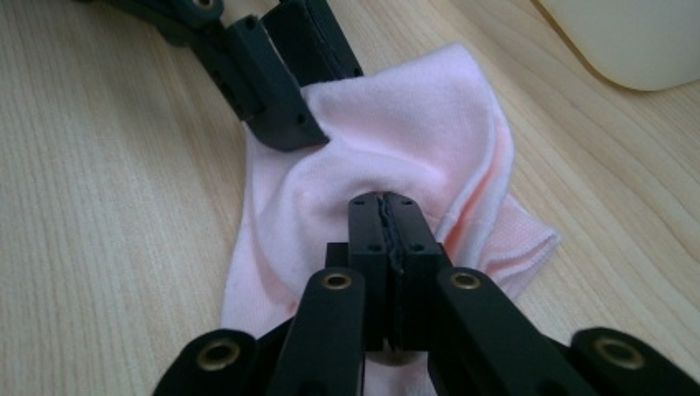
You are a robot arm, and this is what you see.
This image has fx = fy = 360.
**Question:** Find the real distance, not the image one, between the point at (532,113) and the point at (331,228).
**Answer:** I'd say 10.6 cm.

**Question:** Does the point at (108,25) or the point at (504,360) sit farther from the camera?
**Answer:** The point at (108,25) is farther.

**Question:** Depth check: is the point at (149,327) in front of the point at (160,84) from the camera's point of view?
**Answer:** yep

